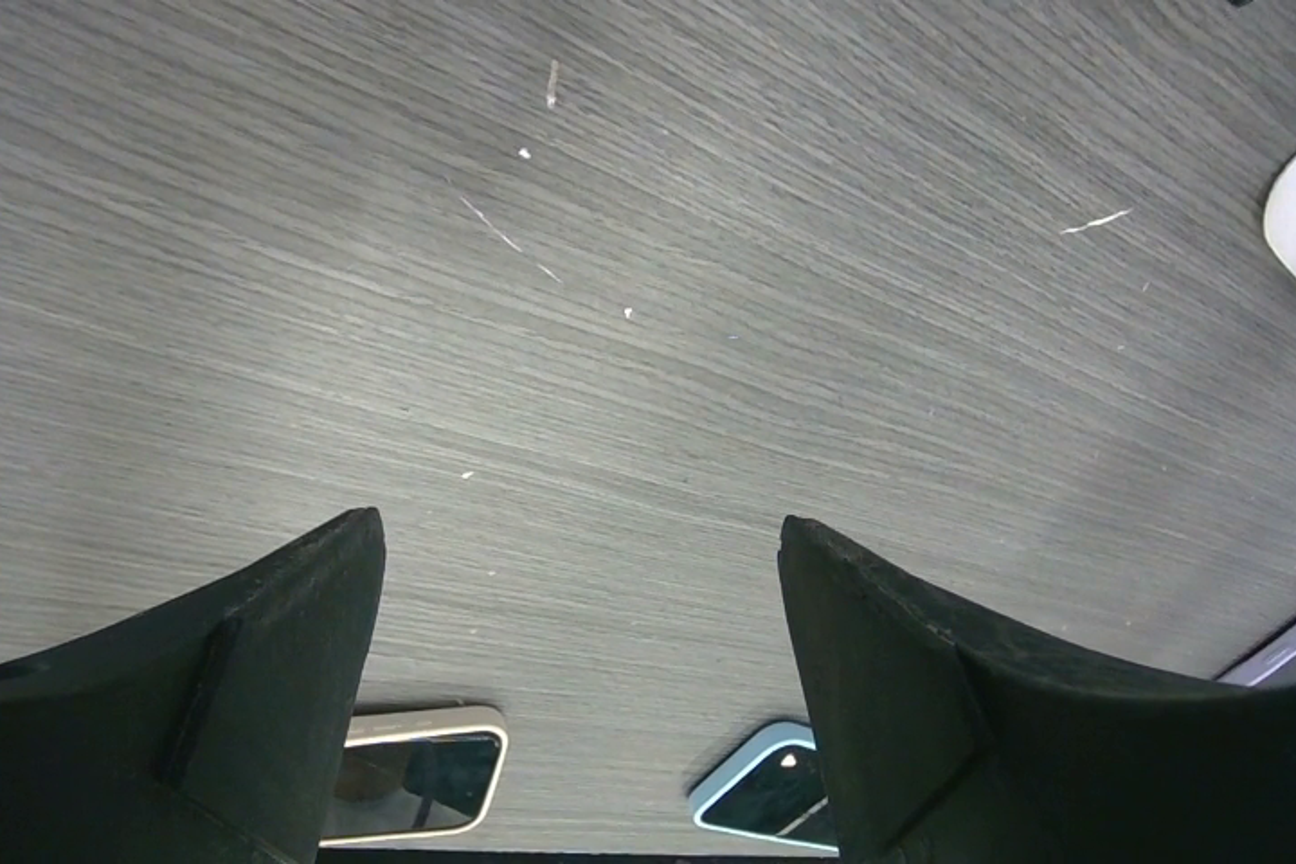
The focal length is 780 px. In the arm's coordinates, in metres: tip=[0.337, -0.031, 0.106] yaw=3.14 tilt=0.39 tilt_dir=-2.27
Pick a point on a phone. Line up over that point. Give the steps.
Phone: at (420, 773)
Spot straight below the gripper: (498, 330)
Error right in the image ≈ -0.045 m
Error up in the image ≈ -0.189 m
Image right, in the arm's axes = (cos(yaw), sin(yaw)) = (cos(3.14), sin(3.14)) = (-1.000, 0.002)
Image up, in the arm's axes = (-sin(yaw), cos(yaw)) = (-0.002, -1.000)
Move = error right * image right + error up * image up = -0.045 * (-1.000, 0.002) + (-0.189) * (-0.002, -1.000) = (0.045, 0.189) m
Goal = tip + move = (0.337, -0.031) + (0.045, 0.189) = (0.382, 0.158) m
Length of the move = sqrt(0.045^2 + 0.189^2) = 0.194 m
Already lined up (within 0.02 m)? 0.194 >= 0.02, so no
